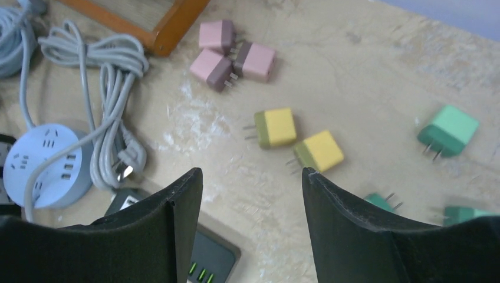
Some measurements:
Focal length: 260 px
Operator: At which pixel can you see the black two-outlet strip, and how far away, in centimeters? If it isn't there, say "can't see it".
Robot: (207, 254), 26.9 centimetres
